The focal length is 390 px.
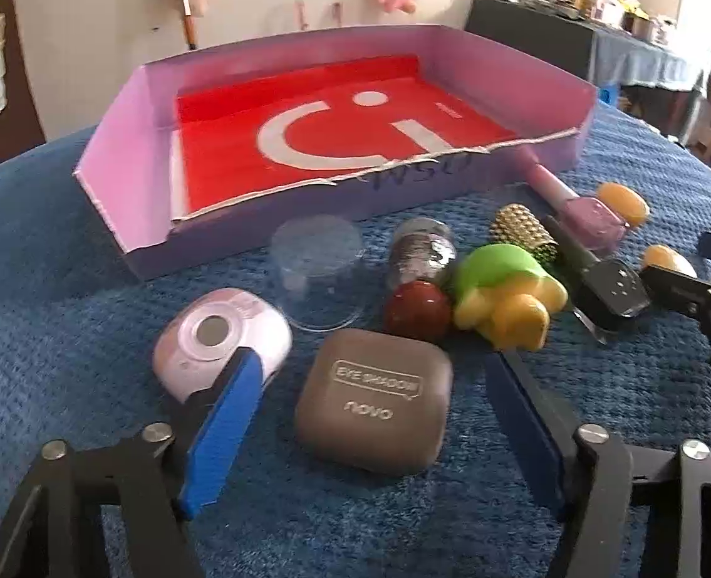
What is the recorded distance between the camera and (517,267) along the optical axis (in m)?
0.134

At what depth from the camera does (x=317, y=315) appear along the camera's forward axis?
0.162 m

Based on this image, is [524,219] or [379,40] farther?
[379,40]

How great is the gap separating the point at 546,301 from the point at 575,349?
0.031m

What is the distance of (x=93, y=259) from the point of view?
19.2cm

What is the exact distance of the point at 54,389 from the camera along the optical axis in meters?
0.133

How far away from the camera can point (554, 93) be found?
0.246 metres

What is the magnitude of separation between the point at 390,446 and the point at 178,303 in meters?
0.118

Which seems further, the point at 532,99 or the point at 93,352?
the point at 532,99

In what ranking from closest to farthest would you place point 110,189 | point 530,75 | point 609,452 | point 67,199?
point 609,452 < point 110,189 < point 67,199 < point 530,75

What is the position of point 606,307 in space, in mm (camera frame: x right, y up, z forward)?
(108, -10, 142)

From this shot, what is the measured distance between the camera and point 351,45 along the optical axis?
0.330 metres

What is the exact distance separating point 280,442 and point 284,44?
0.336m

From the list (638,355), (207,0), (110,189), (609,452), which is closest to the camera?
(609,452)

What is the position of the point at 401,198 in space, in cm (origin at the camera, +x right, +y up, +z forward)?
(2.5, 4.9, 20.4)

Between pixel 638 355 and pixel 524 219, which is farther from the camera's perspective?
pixel 524 219

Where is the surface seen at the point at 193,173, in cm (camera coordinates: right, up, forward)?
(-11.7, 8.0, 25.1)

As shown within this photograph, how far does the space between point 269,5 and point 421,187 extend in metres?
1.321

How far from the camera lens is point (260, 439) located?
0.128 meters

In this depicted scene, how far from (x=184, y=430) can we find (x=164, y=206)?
190 mm

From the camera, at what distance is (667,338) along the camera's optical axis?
0.482 ft

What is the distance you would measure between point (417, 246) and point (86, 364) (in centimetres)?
16.0

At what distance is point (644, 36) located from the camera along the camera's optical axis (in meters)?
1.089
